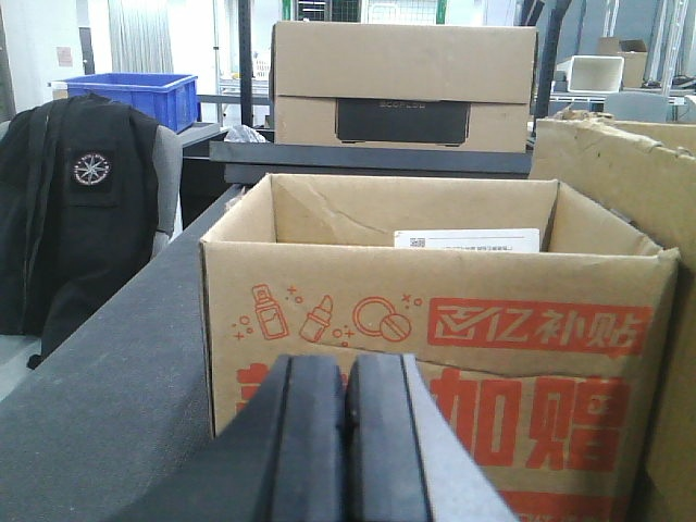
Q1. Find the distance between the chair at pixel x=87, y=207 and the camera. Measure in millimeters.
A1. Maybe 1194 mm.

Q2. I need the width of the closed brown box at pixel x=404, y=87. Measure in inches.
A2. 7.6 in or so.

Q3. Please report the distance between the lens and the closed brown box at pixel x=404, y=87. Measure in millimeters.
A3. That's 898 mm.

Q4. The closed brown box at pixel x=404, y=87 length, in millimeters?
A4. It's about 442 mm long.

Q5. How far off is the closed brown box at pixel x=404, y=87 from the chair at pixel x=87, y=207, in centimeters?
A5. Estimated: 74.8 cm.

